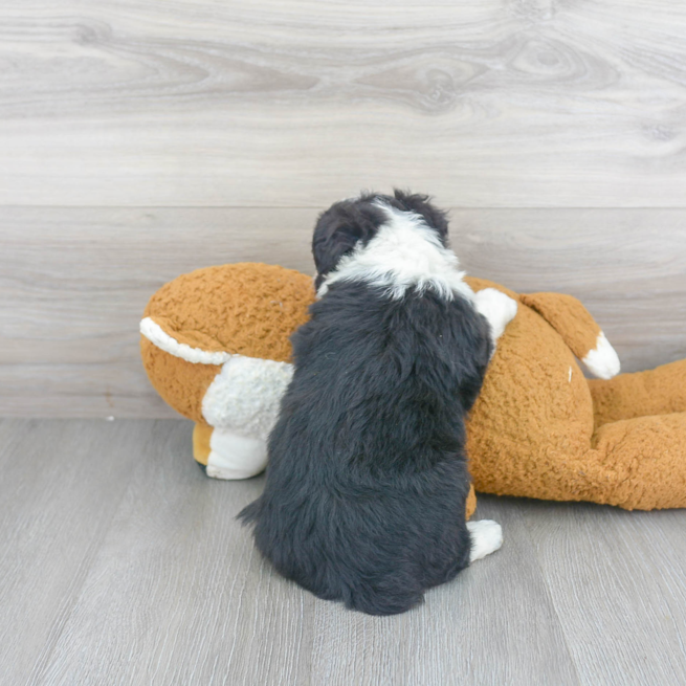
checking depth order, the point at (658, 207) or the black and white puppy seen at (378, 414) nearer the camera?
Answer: The black and white puppy seen at (378, 414).
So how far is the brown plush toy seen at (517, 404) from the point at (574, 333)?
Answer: Roughly 8.4 centimeters.
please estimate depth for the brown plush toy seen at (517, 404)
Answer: Roughly 78.5 centimeters.
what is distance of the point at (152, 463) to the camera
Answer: Roughly 89.6 centimeters.
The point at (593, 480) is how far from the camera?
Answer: Roughly 78.4 centimeters.
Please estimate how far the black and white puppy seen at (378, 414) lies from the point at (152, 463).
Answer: Roughly 29.9 centimeters.
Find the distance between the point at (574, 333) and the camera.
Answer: Roughly 82.5 centimeters.
